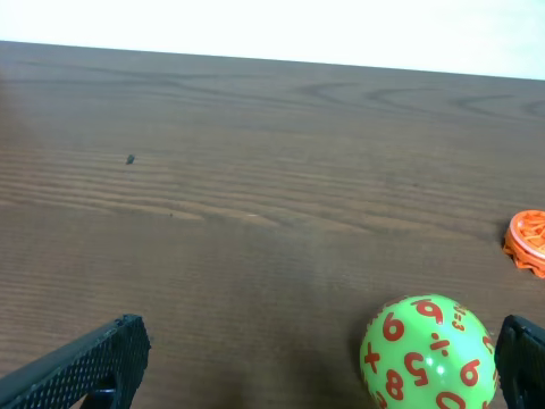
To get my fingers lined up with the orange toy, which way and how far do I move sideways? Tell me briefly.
Close to 16.6 cm to the right.
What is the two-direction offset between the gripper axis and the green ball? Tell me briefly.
Translate 4.9 cm to the right and 5.2 cm down.
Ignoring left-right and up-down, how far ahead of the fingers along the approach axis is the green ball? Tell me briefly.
It's 4.4 cm.
